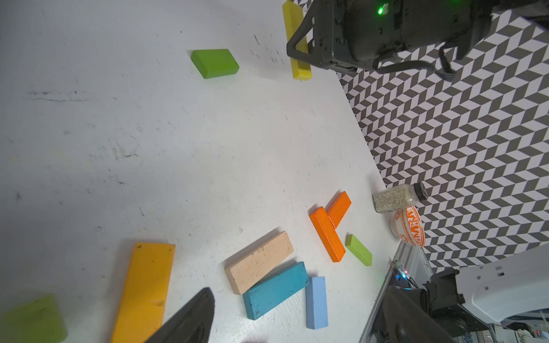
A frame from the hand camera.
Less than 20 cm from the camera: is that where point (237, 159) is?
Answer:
No
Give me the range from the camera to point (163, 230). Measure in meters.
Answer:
About 0.183 m.
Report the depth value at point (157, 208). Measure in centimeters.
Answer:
Maybe 18.5 cm.
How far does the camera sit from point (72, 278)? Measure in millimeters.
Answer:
Approximately 138 mm.
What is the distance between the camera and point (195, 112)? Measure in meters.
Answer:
0.241 m from the camera.
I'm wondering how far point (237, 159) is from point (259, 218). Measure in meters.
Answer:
Around 0.080 m.
